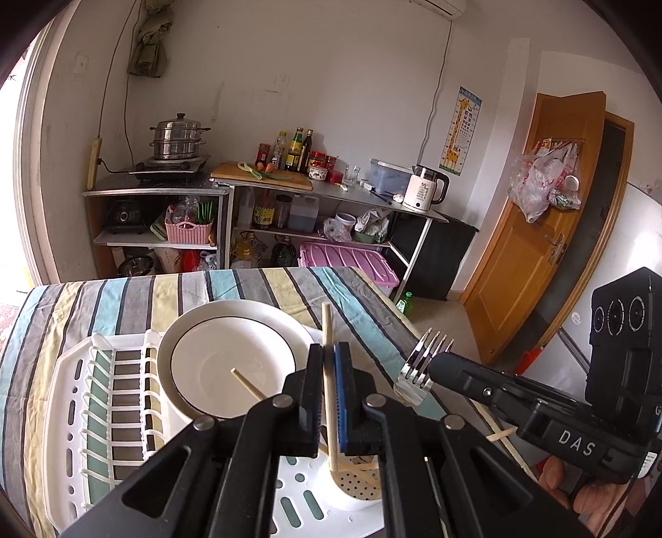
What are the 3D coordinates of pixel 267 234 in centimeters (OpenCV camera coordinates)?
(-34.9, -29.9, 145.7)

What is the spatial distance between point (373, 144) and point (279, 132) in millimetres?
570

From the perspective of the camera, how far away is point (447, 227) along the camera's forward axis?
162.2 centimetres

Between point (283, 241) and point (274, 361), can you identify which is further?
point (283, 241)

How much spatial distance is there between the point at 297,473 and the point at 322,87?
158.1 centimetres

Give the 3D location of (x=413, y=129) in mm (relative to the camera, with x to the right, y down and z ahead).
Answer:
(560, -1001, 1352)

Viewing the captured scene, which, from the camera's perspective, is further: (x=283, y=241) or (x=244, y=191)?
(x=283, y=241)

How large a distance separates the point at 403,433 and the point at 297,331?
203 mm

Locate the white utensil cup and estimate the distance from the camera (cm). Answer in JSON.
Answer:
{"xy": [352, 493], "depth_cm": 14.1}

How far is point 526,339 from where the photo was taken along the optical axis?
1.29 meters

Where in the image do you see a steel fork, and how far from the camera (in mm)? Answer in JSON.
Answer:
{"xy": [422, 364], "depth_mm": 142}

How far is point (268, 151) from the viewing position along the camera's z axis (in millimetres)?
1245

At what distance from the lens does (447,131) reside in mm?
1395

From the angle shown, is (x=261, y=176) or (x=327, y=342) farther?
(x=261, y=176)

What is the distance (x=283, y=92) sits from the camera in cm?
108.7

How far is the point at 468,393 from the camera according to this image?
0.11m

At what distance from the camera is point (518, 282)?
50.84 inches

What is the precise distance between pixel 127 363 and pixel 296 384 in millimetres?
276

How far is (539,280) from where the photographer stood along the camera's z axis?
1071mm
